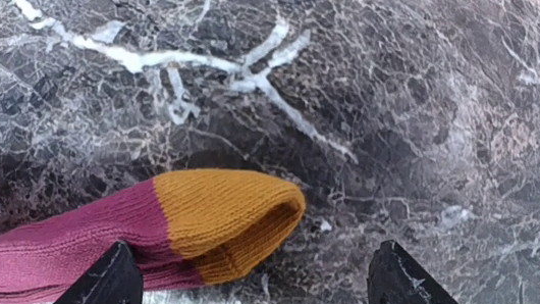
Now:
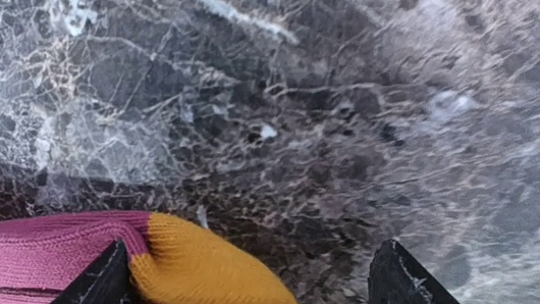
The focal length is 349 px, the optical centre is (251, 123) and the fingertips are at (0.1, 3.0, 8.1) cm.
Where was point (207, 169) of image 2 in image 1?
[276, 248]
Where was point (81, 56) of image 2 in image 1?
[181, 143]
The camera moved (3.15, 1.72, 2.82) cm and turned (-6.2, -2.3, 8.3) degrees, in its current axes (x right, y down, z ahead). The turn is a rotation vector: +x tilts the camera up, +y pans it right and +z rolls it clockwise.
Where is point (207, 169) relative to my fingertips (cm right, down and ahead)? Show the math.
Match in image 1: (276, 248)
Lens distortion: small
With the camera's turn undone = (276, 248) rotated by (6.2, 2.3, -8.3) degrees = (304, 202)
Parallax in x = 304 − 207 = 97 px
Pixels from centre = 304 − 251 = 53 px
Depth = (focal length × move right − pixels from centre × move ahead) ÷ parallax = (349 × 3.15 − 53 × 2.82) ÷ 97 = (1099.35 − 149.46) ÷ 97 = 949.89 ÷ 97 = 9.8 cm
Right of the camera = (x − centre x) × depth ÷ focal length = (207 − 251) × 9.8 ÷ 349 = -1.2 cm
Down from the camera = (y − centre y) × depth ÷ focal length = (169 − 123) × 9.8 ÷ 349 = 1.3 cm
From the fingertips = (right, down, depth) − fingertips = (-1.2, 1.3, 9.8) − (0.1, 3.0, 8.1) = (-1.3, -1.7, 1.7) cm
Between the fingers? no
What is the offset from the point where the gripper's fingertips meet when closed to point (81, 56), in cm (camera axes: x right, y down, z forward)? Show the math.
Match in image 1: (181, 143)
Lens distortion: too large to triangulate
Estimated depth ≈ 9.5 cm
Right of the camera ≈ -5.1 cm
Down from the camera ≈ -2.0 cm
From the fingertips = (right, down, depth) − fingertips = (-5.1, -2.0, 9.5) − (0.1, 3.0, 8.1) = (-5.2, -5.0, 1.4) cm
Between the fingers? no
